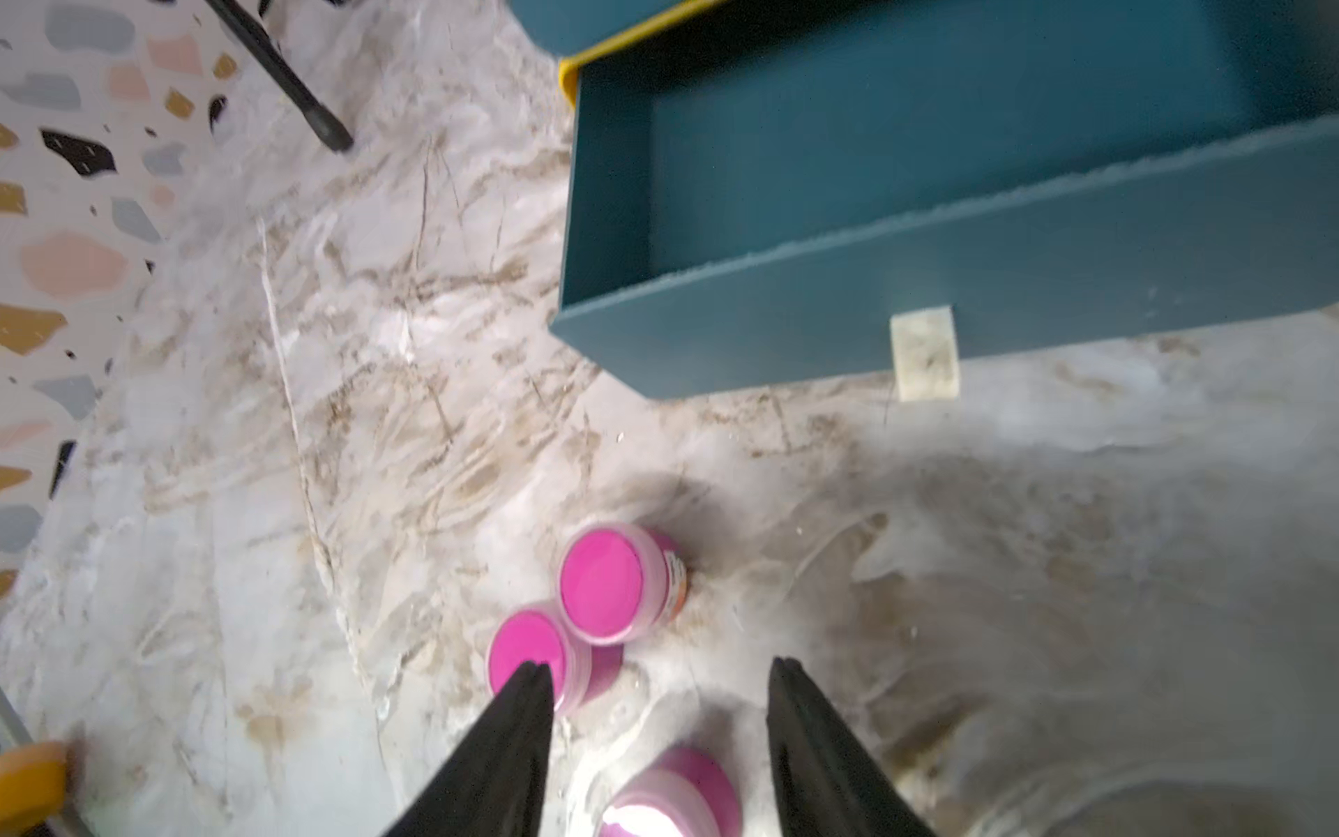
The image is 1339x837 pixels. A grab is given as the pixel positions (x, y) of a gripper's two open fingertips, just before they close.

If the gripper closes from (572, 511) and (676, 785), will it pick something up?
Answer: No

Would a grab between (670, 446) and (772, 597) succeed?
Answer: No

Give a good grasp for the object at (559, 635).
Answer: [[578, 525], [656, 685]]

